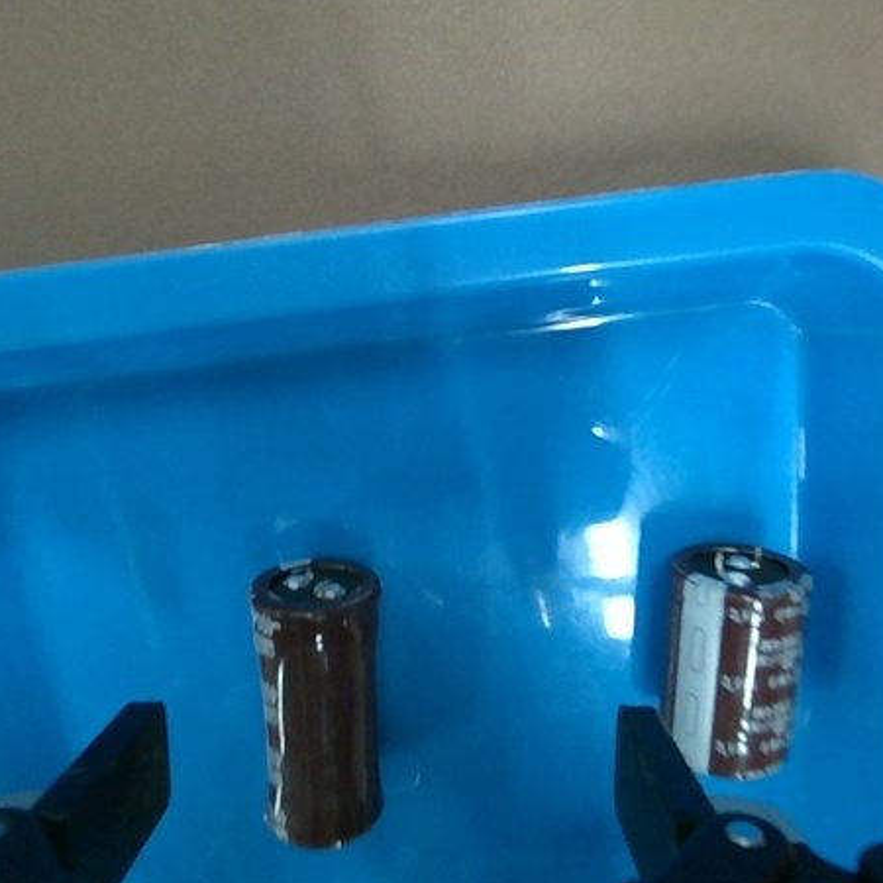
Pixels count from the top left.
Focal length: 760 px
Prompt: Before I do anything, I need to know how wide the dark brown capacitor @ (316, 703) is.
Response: around 0.9 in

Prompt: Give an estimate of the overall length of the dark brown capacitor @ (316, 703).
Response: around 2.5 in

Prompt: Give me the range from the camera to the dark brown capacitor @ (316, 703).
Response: around 6.3 in

